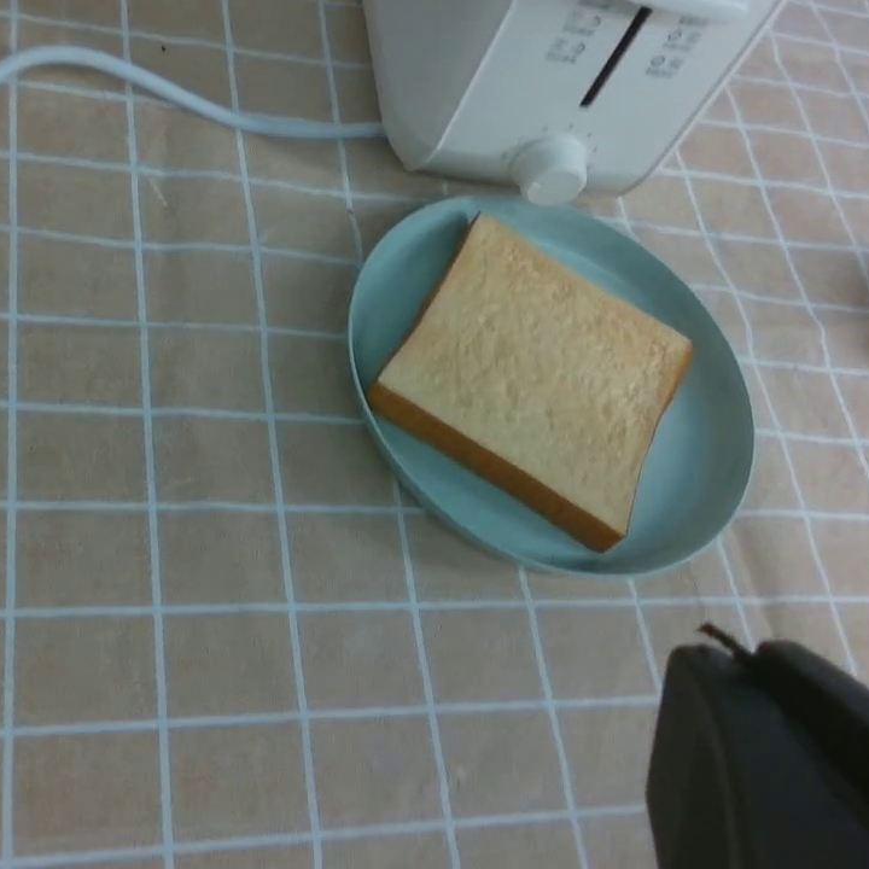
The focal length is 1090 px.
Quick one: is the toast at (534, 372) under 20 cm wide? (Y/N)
Y.
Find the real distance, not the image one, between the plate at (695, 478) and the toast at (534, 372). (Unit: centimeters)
~8.9 cm.
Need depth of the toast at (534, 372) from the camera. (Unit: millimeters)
~424 mm.
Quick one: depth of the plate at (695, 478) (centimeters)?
~45.3 cm.
